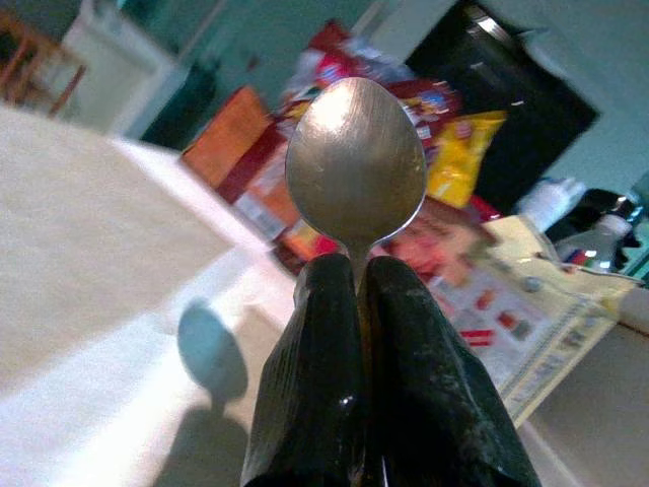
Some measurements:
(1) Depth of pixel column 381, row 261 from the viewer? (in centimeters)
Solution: roughly 9.3 cm
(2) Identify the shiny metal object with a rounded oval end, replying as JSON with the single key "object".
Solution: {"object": "spoon"}
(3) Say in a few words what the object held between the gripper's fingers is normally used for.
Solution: Eating or stirring food
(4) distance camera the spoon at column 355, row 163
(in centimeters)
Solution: roughly 12.2 cm
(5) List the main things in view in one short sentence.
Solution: A metal spoon held in a black gripper, colourful packets and boxes, a clear bottle, a dark object behind them and part of a wooden chair.
